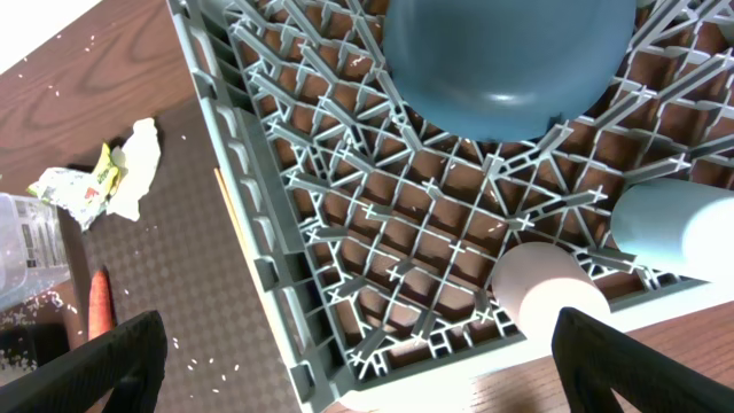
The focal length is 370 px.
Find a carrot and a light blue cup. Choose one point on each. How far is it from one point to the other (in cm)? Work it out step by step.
Carrot: pixel (100, 302), depth: about 46.6 cm
Light blue cup: pixel (673, 213), depth: about 24.5 cm
Gap across the image: about 55.1 cm
Depth gap = 46.6 - 24.5 = 22.1 cm
Distance = sqrt(gap across the image^2 + depth gap^2) = sqrt(55.1^2 + 22.1^2) = 59.4 cm
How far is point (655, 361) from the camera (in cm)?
6.7
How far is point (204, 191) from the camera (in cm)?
45.1
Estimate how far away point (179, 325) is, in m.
0.45
